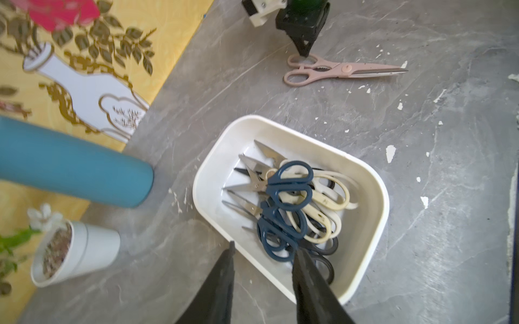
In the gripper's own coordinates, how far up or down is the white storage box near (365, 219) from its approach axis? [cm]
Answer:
down by 7.9 cm
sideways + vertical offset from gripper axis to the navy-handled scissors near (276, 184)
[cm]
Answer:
right by 2.3 cm, down by 6.5 cm
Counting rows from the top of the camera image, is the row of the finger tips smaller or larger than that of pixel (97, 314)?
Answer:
smaller
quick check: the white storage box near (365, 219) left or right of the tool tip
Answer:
right
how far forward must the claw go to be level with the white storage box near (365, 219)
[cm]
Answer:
about 10.6 cm
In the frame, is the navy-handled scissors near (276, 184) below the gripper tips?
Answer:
no
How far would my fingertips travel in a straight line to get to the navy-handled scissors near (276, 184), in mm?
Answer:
about 173 mm
